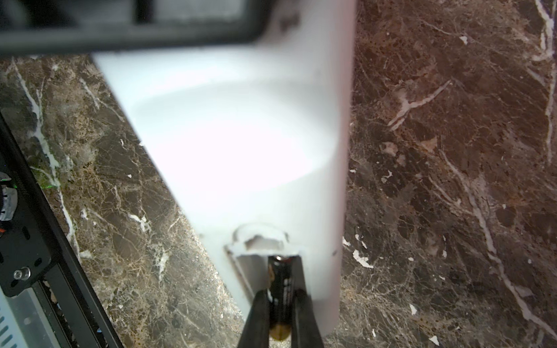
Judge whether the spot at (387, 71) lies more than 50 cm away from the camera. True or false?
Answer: false
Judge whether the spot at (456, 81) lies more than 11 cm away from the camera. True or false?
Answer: true
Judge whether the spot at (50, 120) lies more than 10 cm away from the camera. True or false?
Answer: true
